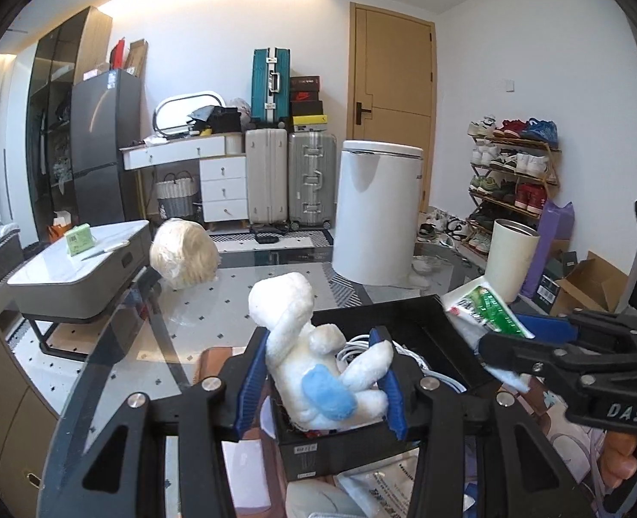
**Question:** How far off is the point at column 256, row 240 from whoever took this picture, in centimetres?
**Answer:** 177 centimetres

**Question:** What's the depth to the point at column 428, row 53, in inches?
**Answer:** 74 inches

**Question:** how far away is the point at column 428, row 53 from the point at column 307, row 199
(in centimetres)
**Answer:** 201 centimetres

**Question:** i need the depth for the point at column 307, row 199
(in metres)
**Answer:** 1.90 metres

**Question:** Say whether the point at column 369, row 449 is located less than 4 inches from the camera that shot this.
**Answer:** no

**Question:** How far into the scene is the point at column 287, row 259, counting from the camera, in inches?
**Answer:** 20 inches

